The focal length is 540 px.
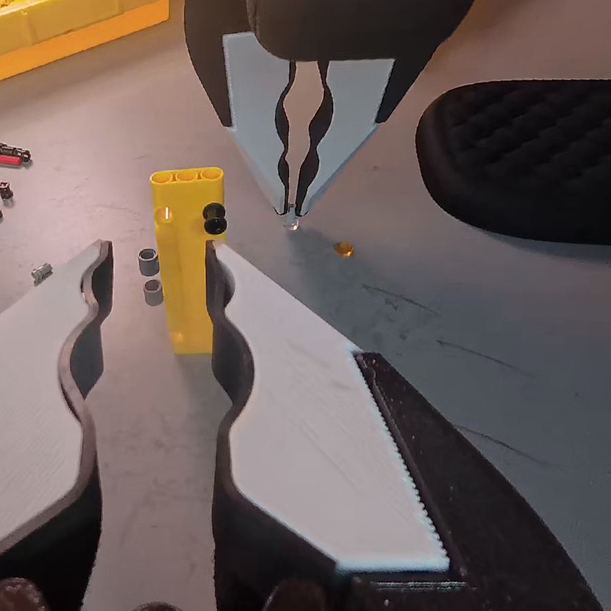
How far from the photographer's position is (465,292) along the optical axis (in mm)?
271

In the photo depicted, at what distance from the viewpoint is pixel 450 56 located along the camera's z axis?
0.42 metres

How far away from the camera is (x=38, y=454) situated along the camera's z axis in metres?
0.07

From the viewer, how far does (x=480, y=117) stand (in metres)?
0.33

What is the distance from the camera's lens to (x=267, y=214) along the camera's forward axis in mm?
295

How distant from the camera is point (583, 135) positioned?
1.068 ft

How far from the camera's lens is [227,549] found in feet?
0.26

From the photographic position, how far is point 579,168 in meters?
0.30

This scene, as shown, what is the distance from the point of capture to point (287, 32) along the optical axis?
11.4cm
